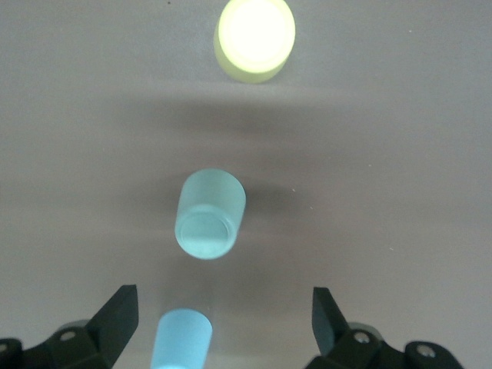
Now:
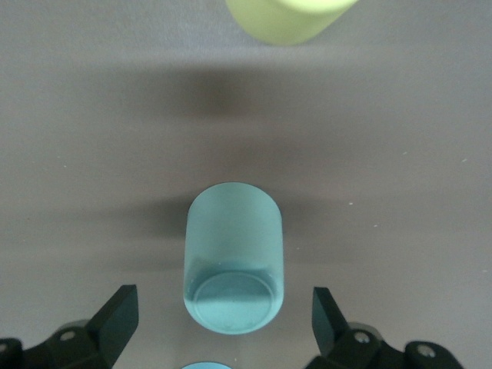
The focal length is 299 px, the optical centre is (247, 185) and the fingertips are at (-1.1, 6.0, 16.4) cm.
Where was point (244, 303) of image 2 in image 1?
[211, 237]
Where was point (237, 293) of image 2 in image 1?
[208, 229]
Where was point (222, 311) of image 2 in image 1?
[198, 241]
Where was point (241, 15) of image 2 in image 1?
[223, 66]
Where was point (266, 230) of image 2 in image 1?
[232, 197]
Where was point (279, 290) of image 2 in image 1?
[233, 231]
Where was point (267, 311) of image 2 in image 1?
[225, 244]
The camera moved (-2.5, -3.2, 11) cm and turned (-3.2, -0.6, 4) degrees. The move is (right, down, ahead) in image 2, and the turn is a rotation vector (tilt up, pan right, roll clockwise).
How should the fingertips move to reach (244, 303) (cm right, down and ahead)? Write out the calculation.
Match in image 1: (211, 237)
Lens distortion: small
With the camera's turn undone = (211, 237) rotated by (3.2, 0.6, -4) degrees = (218, 222)
Shift in y = 222 - 303 = -81 px
Pixels from centre = 222 - 185 = 37 px
Depth = (focal length * move down - pixels from centre * move ahead) / shift = (299 * (-3.2) - 37 * 11) / (-81) = (-956.8 - 407) / (-81) = -1363.8 / (-81) = 16.8 cm
Right of the camera = (x - centre x) * depth / focal length = (244 - 247) * 16.8 / 299 = -0.2 cm
Down from the camera = (y - centre y) * depth / focal length = (303 - 185) * 16.8 / 299 = 6.6 cm
Offset = (right, down, depth) - fingertips = (-0.2, 6.6, 16.8) - (-1.1, 6.0, 16.4) = (0.9, 0.6, 0.4) cm
Is that point where the fingertips would close? yes
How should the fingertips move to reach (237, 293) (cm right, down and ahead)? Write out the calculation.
Match in image 1: (208, 229)
Lens distortion: small
With the camera's turn undone = (208, 229) rotated by (3.2, 0.6, -4) degrees = (214, 215)
Shift in y = 215 - 293 = -78 px
Pixels from centre = 215 - 185 = 30 px
Depth = (focal length * move down - pixels from centre * move ahead) / shift = (299 * (-3.2) - 30 * 11) / (-78) = (-956.8 - 330) / (-78) = -1286.8 / (-78) = 16.5 cm
Right of the camera = (x - centre x) * depth / focal length = (237 - 247) * 16.5 / 299 = -0.6 cm
Down from the camera = (y - centre y) * depth / focal length = (293 - 185) * 16.5 / 299 = 6.0 cm
Offset = (right, down, depth) - fingertips = (-0.6, 6.0, 16.5) - (-1.1, 6.0, 16.4) = (0.5, 0.0, 0.1) cm
Is that point where the fingertips would close? yes
